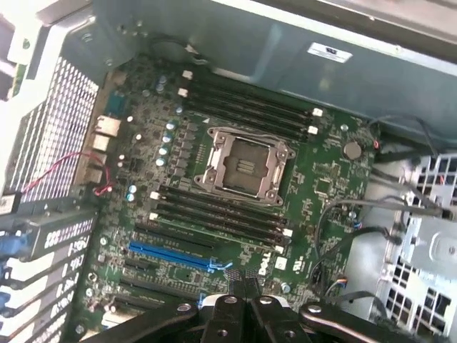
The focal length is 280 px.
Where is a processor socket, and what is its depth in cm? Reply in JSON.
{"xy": [246, 161], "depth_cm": 32.2}
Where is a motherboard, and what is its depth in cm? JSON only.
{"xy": [229, 167], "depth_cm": 32.0}
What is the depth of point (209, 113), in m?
0.321
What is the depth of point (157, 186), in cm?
31.7
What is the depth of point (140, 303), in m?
0.308
